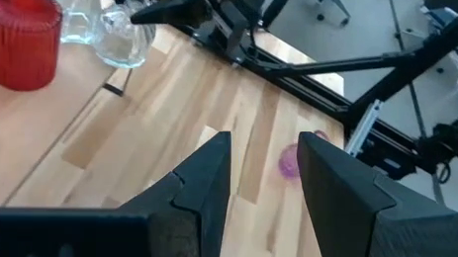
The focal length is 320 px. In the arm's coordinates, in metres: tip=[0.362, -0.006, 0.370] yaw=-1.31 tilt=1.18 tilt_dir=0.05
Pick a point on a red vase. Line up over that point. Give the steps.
Red vase: pixel (24, 12)
Where the gripper would land: below the image
Offset right in the image ≈ -0.152 m
Offset up in the image ≈ 0.177 m
Image right, in the arm's axes = (cos(yaw), sin(yaw)) = (cos(-1.31), sin(-1.31)) = (0.258, -0.966)
Image up, in the arm's axes = (-sin(yaw), cos(yaw)) = (0.966, 0.258)
Move = offset right · image right + offset up · image up = -0.152 · (0.258, -0.966) + 0.177 · (0.966, 0.258) = (0.132, 0.192) m
Target = tip + move = (0.362, -0.006) + (0.132, 0.192) = (0.494, 0.186) m
Length of the move = √(0.132² + 0.192²) = 0.233 m
Already lined up (within 0.02 m)? 0.233 ≥ 0.02, so no
